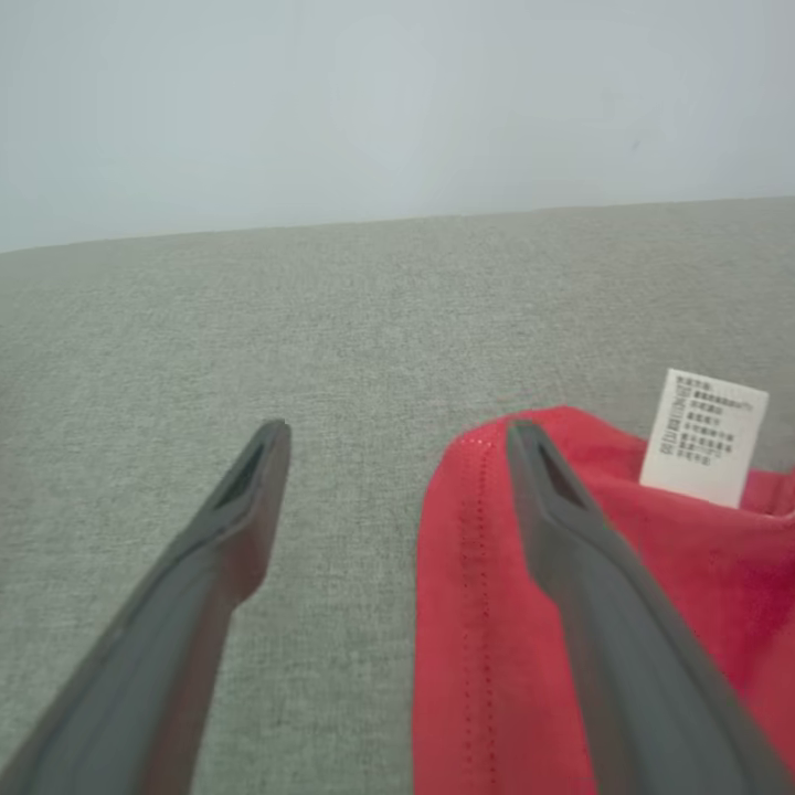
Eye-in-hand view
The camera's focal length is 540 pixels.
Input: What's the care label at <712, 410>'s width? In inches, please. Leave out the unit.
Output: 1.0
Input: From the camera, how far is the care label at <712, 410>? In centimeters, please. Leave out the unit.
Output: 13.5
